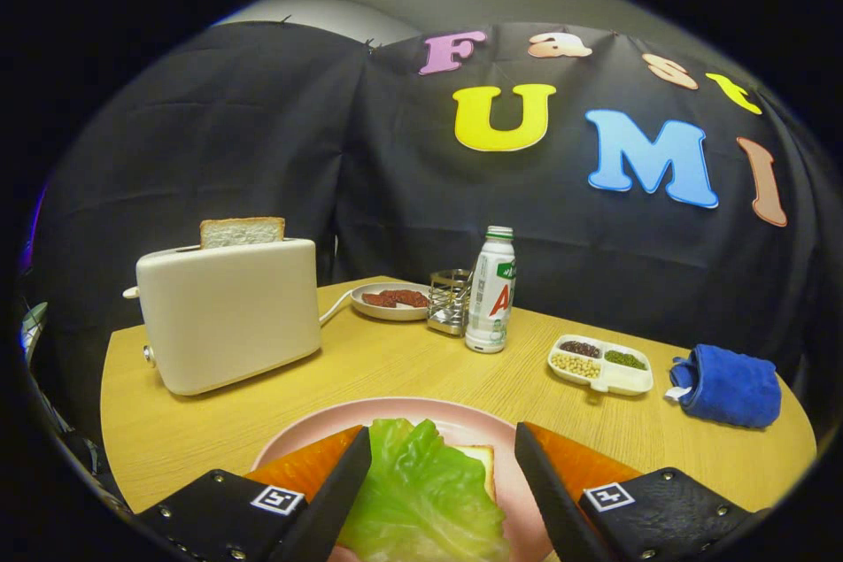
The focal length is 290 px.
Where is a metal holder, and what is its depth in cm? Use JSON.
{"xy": [450, 301], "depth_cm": 47.6}
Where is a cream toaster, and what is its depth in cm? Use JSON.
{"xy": [230, 314], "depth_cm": 24.4}
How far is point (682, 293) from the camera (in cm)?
53.8
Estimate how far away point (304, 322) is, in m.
0.330
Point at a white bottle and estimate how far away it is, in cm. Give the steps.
Pixel: (491, 291)
Edges: (471, 287), (513, 293)
Span in the image = √((513 − 471)² + (293 − 287)²) = 42 px
Physical span ≈ 6.0 cm
Distance = focal length × physical span / span in the image = 290 × 6.0 / 42 = 41.4 cm
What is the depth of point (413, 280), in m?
0.880
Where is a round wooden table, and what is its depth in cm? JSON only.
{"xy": [668, 446], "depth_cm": 20.3}
